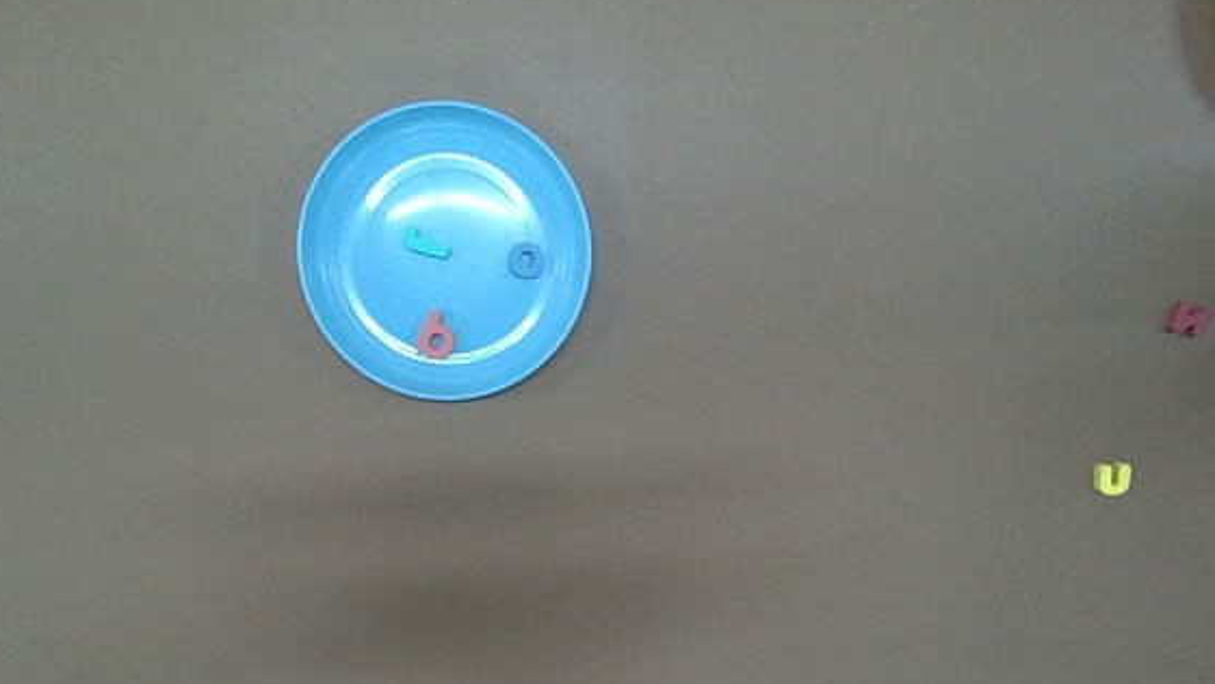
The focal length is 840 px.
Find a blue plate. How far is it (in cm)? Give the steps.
Pixel: (447, 252)
Edge pixels: (445, 102), (445, 399)
Span in the image = 399 − 102 = 297 px
Actual span ≈ 19.7 cm
Depth = focal length × actual span ÷ span in the image = 840 × 19.7 ÷ 297 = 55.7 cm
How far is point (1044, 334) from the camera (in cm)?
61.6
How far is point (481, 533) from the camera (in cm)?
62.8
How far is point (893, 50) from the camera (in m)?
0.572
